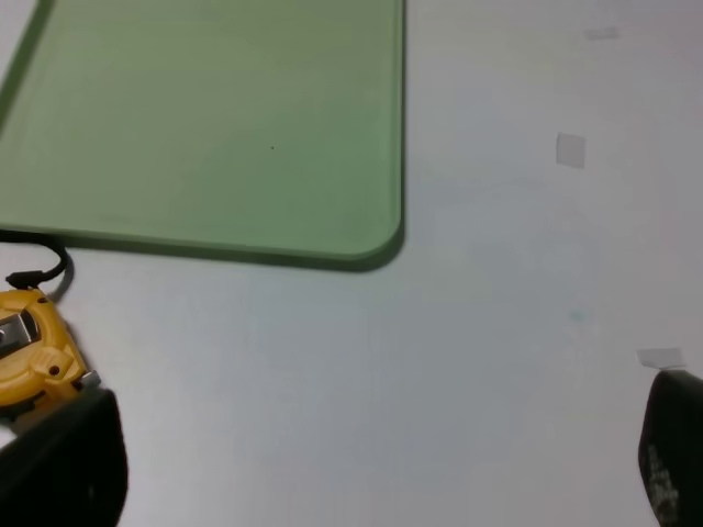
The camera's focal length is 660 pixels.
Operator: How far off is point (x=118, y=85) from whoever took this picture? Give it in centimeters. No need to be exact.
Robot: 47 cm.
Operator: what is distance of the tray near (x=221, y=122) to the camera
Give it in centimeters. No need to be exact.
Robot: 46 cm.
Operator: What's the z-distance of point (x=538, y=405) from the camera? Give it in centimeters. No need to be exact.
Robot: 37 cm.
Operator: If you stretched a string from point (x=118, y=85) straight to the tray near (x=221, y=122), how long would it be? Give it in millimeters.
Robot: 78 mm.
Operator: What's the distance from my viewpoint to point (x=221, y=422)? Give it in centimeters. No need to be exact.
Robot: 35 cm.
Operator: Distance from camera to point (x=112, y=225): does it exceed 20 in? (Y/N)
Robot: N.
